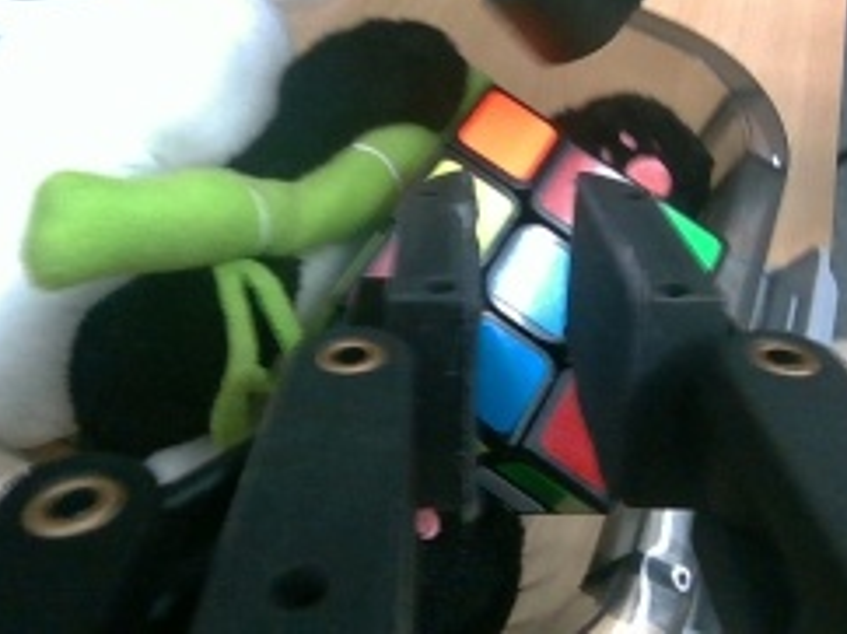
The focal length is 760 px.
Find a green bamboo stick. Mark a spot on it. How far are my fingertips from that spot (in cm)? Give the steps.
Where the fingertips would meet: at (519, 227), depth ≈ 11.2 cm
Green bamboo stick: at (218, 215), depth ≈ 14.1 cm
Forward = object depth - fingertip depth = 14.1 - 11.2 = 2.9 cm
Right of the fingertips ≈ -5.3 cm
Down from the fingertips ≈ -0.2 cm
Straight-line distance = √(forward² + right² + down²) = √(2.9² + (-5.3)² + (-0.2)²) = 6.0 cm
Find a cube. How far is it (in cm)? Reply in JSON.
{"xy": [505, 134], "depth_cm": 14.1}
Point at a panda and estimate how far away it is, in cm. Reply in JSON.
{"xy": [64, 78], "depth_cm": 15.9}
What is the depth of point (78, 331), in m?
0.16
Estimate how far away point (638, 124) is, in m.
0.18
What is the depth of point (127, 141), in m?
0.16
